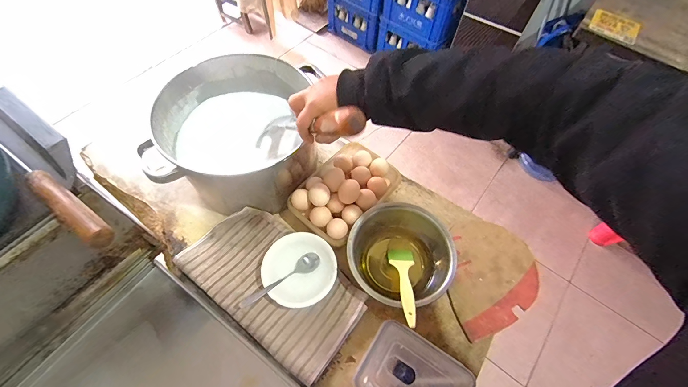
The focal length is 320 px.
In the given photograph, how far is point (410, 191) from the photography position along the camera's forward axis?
0.750 m

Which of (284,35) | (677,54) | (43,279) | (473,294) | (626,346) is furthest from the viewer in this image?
(284,35)

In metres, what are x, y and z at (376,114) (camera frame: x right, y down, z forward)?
(0.038, -0.092, 0.370)

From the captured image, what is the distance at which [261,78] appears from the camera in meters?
0.724

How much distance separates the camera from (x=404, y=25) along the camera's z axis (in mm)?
1940

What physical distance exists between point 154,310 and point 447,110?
576 mm

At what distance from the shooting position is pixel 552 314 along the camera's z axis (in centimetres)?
132.5

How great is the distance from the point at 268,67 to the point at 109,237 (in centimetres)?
49.3

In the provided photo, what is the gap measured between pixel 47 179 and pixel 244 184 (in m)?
0.316

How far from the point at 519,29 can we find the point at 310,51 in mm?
1335

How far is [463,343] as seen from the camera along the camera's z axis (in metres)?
0.585

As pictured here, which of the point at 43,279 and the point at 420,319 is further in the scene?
the point at 420,319

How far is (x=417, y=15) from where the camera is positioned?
186.0cm

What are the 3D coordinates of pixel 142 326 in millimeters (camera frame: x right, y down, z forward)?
(-349, 230, 547)

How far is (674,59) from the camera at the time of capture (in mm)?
1099

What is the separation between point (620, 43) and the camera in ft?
3.704

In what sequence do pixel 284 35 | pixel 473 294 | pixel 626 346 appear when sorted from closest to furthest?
pixel 473 294, pixel 626 346, pixel 284 35

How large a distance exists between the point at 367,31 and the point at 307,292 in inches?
80.43

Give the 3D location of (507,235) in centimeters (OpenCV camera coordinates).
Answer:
(35.5, 9.0, 68.5)

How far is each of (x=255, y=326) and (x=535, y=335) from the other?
4.105ft

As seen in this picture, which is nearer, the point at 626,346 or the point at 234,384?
the point at 234,384

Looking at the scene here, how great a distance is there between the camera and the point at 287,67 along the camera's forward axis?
0.671 meters
